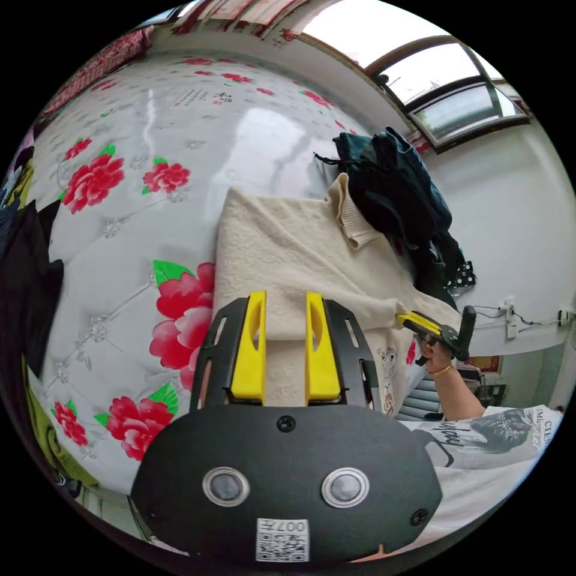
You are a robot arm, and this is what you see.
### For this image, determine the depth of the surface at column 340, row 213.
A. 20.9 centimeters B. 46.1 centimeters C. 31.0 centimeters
C.

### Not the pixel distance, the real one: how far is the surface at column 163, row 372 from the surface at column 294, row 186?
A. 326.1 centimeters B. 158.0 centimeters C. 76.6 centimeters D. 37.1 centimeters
D.

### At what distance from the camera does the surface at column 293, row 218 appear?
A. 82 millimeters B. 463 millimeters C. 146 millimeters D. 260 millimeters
D.

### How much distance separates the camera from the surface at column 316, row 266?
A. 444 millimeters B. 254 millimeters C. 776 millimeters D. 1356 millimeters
B.

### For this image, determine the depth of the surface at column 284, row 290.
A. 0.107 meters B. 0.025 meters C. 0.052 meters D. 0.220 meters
D.

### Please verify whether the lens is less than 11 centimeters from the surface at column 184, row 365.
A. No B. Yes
A.

